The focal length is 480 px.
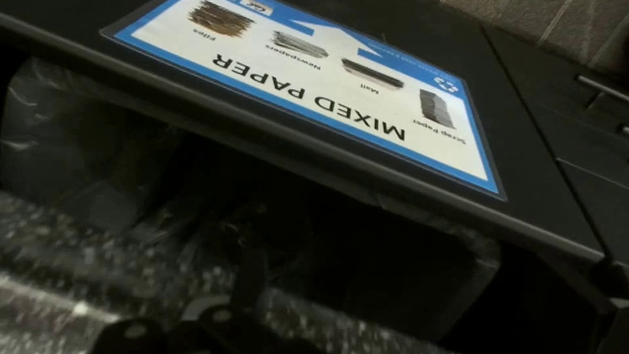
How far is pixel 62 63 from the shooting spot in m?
0.302

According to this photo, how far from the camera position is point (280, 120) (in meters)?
0.309

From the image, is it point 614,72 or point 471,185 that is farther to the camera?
point 614,72

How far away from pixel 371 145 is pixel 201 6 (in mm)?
193

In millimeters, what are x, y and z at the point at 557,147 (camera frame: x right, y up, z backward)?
(225, 27, -453)

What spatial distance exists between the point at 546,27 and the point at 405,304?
682 millimetres

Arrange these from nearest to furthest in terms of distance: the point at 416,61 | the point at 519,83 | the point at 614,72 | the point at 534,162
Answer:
the point at 534,162
the point at 416,61
the point at 519,83
the point at 614,72

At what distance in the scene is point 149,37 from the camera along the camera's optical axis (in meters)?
0.327

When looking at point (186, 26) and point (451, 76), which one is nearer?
point (186, 26)

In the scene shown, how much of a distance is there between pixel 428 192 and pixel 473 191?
0.035m

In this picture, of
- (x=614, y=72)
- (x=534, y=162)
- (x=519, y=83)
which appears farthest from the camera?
(x=614, y=72)

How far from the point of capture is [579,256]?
329 millimetres

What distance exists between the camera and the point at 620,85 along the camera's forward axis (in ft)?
2.763

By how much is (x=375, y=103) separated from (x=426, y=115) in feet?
0.158

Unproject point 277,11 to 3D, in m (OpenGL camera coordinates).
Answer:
(-0.035, 0.156, -0.463)

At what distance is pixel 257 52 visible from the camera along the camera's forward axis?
1.224ft

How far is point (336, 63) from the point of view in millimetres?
412

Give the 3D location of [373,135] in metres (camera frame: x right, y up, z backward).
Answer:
(0.041, 0.028, -0.336)

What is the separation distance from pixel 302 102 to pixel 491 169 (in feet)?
0.494

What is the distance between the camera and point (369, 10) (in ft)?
1.946

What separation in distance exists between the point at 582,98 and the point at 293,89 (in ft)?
1.544

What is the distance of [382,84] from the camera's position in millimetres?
414
